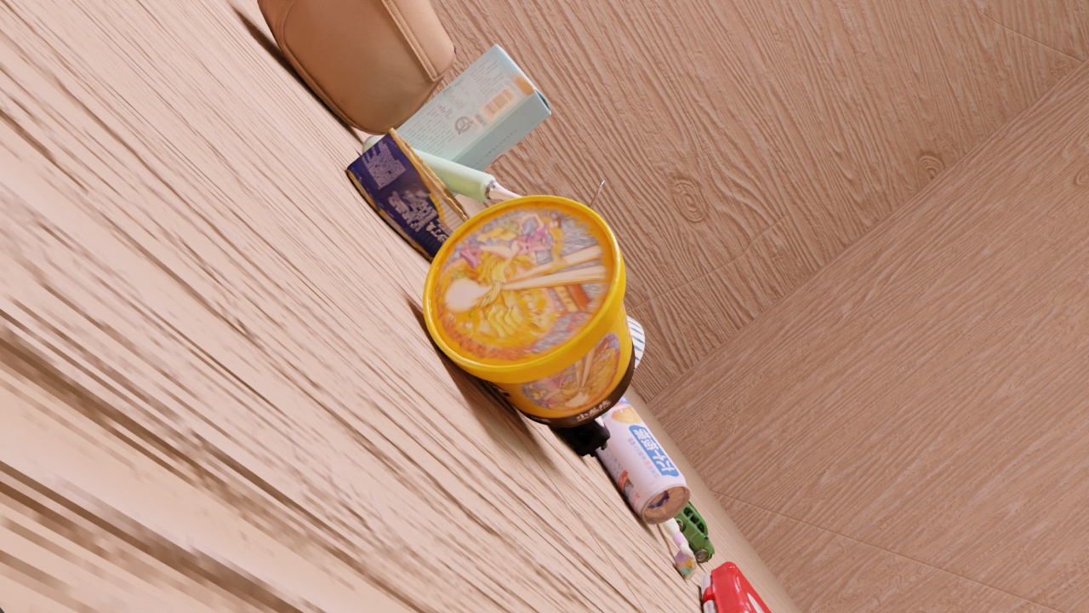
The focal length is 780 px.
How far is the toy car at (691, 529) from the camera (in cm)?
84.8
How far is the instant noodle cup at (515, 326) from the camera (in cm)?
48.6
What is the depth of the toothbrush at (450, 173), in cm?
70.7
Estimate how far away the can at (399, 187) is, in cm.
64.8
